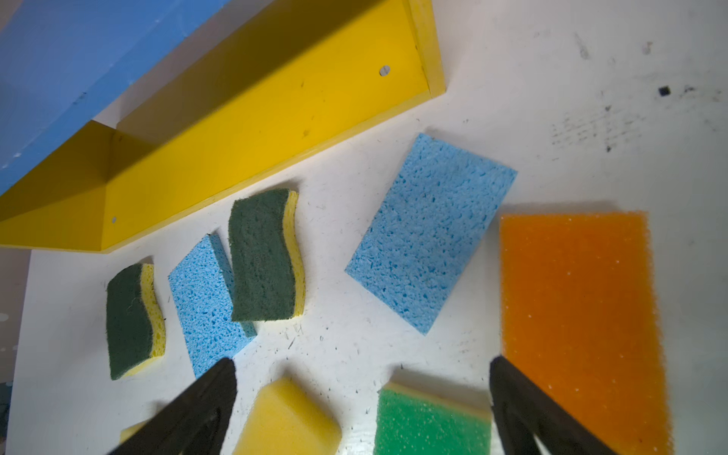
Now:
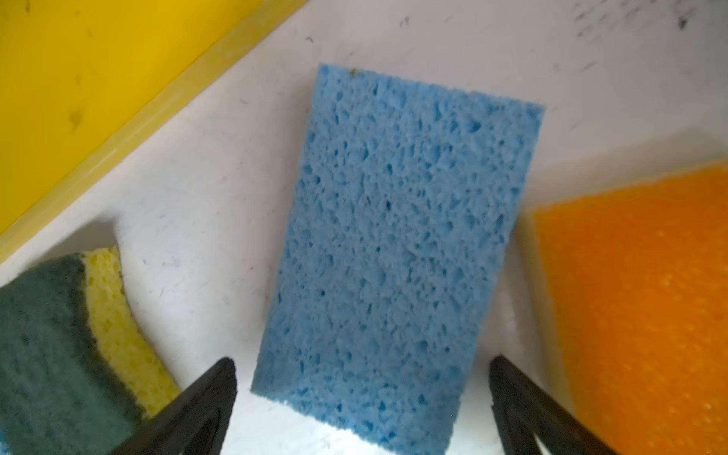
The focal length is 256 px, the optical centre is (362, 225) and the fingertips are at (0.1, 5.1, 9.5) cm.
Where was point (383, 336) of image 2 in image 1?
[414, 259]
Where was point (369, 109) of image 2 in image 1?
[436, 156]
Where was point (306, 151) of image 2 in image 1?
[402, 168]
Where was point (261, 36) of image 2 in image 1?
[396, 114]
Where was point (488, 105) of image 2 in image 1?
[491, 165]
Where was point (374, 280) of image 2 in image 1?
[417, 232]
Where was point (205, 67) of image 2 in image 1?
[367, 122]
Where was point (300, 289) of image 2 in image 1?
[381, 228]
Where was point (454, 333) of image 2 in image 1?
[449, 266]
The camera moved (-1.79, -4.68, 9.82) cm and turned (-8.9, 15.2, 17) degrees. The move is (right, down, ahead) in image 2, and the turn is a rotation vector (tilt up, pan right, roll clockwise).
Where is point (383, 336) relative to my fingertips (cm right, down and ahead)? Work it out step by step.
Same point in image 1: (414, 259)
Lens distortion: small
Without the rotation = (414, 259) rotated by (8.9, -15.2, -17) degrees = (348, 213)
Disparity in y = 213 - 336 = -123 px
Pixels from centre = 213 - 225 = -12 px
Depth = (focal length * move down - pixels from centre * move ahead) / disparity = (256 * (-4.68) - (-12) * 9.82) / (-123) = (-1198.08 - (-117.84)) / (-123) = -1080.24 / (-123) = 8.8 cm
Right of the camera ~ 0.7 cm
Down from the camera ~ 3.6 cm
From the fingertips = (right, down, depth) - fingertips = (0.7, 3.6, 8.8) - (0.1, 5.1, 9.5) = (0.6, -1.5, -0.7) cm
Between the fingers? maybe
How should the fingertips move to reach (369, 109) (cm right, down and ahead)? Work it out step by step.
Same point in image 1: (436, 156)
Lens distortion: small, but non-square pixels can throw off triangulation
Depth by eye ~ 8.8 cm
Right of the camera ~ 0.2 cm
Down from the camera ~ -3.7 cm
From the fingertips = (right, down, depth) - fingertips = (0.2, -3.7, 8.8) - (0.1, 5.1, 9.5) = (0.1, -8.8, -0.7) cm
Between the fingers? no
